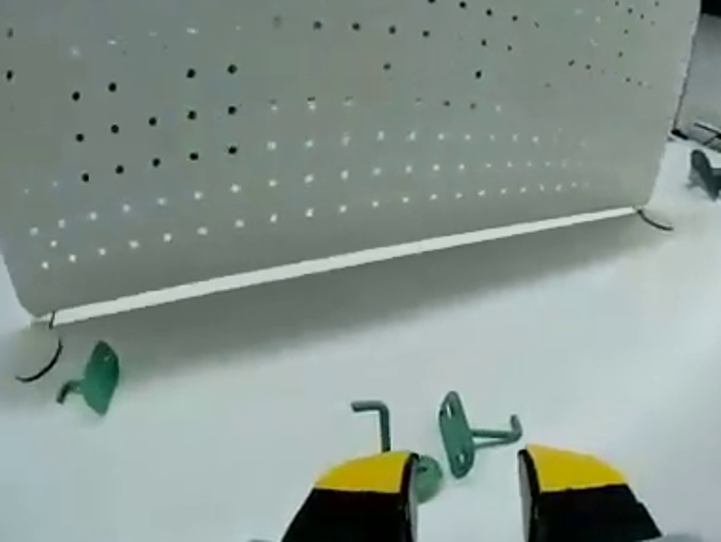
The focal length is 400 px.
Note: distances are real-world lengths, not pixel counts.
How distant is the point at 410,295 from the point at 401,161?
0.325ft

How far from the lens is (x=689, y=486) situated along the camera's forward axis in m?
0.133

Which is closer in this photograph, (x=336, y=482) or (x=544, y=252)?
(x=336, y=482)

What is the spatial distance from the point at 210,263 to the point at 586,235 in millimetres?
366

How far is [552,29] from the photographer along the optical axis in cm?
26.2

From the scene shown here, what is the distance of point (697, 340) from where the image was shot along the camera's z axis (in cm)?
22.8

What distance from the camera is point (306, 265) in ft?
1.041

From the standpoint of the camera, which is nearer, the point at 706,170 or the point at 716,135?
the point at 706,170

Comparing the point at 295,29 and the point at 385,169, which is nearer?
the point at 295,29

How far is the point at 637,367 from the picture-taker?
0.214m

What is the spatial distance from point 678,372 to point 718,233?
0.398 meters

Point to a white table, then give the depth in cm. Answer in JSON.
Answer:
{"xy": [697, 350], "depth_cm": 22.1}

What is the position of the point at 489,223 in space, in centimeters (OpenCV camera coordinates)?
(12.0, -4.4, 35.6)

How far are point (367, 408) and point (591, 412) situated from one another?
13.3 centimetres

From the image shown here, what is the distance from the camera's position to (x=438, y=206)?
32.3 centimetres

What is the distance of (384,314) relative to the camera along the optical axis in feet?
0.881

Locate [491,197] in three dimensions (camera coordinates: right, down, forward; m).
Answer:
(0.116, -0.067, 0.341)

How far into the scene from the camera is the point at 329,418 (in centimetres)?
19.6
